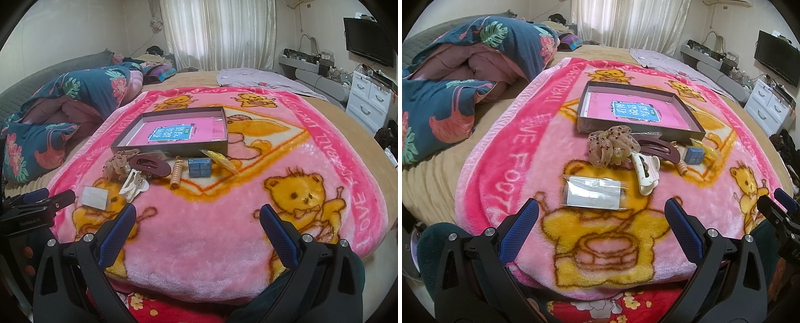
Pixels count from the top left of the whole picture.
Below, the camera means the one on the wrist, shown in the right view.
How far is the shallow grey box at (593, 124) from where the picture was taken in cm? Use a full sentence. In this image, the depth of the shallow grey box at (593, 124) is roughly 29.9 centimetres.
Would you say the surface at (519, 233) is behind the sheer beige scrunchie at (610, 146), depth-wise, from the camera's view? no
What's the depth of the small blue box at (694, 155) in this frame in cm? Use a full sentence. The range from the camera to the small blue box at (694, 155) is 26.6 centimetres.
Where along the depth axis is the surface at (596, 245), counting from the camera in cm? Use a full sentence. The estimated depth of the surface at (596, 245) from the camera is 17.6 centimetres.
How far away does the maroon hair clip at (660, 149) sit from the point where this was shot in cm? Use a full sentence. The maroon hair clip at (660, 149) has a depth from the camera of 25.3 centimetres.
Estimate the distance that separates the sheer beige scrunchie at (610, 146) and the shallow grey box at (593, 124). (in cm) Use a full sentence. The sheer beige scrunchie at (610, 146) and the shallow grey box at (593, 124) are 9.3 centimetres apart.
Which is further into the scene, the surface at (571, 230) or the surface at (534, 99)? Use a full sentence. Measured from the camera, the farther of the surface at (571, 230) and the surface at (534, 99) is the surface at (534, 99).
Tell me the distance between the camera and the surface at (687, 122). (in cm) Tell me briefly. The surface at (687, 122) sits 38.7 centimetres from the camera.
